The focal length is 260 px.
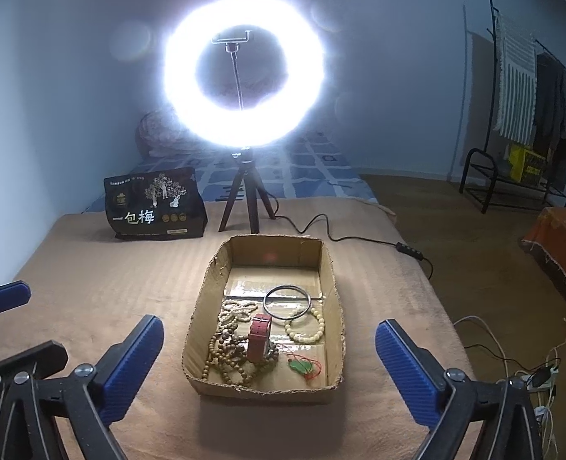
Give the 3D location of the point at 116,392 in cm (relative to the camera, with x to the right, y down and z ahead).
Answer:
(-5.3, 5.2, 5.7)

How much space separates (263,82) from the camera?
0.377 meters

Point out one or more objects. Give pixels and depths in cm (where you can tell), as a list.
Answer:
- small tripod (252,201): 49.0 cm
- tan blanket (98,286): 39.7 cm
- black snack bag (154,207): 50.6 cm
- red watch (259,336): 26.0 cm
- cardboard box (202,303): 31.6 cm
- lit ring light (244,82)

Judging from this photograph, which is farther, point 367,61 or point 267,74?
point 367,61

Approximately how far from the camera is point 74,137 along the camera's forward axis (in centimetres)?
64.4

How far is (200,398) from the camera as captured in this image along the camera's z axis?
25.0cm

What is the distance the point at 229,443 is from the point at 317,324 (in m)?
0.202

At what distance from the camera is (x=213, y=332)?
324 mm

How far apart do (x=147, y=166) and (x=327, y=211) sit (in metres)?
0.886

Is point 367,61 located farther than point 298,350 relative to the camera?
Yes

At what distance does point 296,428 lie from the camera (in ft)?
0.733

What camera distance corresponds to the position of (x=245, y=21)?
1.011 feet

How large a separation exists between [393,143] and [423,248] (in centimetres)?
97.1

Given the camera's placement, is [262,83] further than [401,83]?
No

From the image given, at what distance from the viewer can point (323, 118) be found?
159.9cm

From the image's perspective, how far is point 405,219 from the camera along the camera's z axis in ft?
4.215

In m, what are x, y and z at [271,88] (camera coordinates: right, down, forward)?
(-0.015, -0.236, 0.380)

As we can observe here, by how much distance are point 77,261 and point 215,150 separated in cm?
86.9
